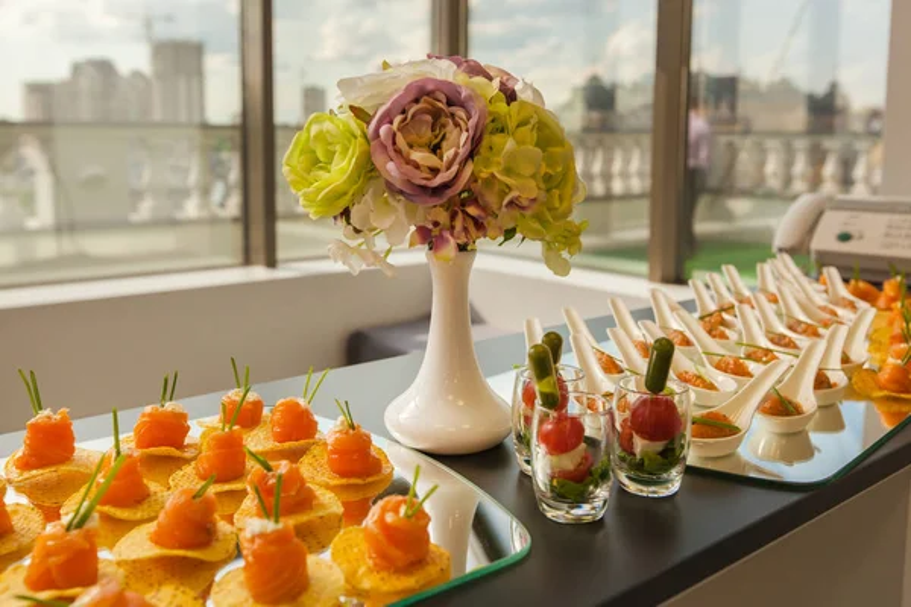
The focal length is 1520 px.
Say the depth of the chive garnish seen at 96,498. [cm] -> 83.9cm
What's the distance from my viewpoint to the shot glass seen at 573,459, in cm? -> 97.9cm
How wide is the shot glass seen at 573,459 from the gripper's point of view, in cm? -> 5.0cm
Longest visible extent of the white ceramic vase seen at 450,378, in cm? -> 15.0cm
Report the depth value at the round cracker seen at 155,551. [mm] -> 892mm
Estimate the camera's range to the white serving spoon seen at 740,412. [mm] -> 1161mm
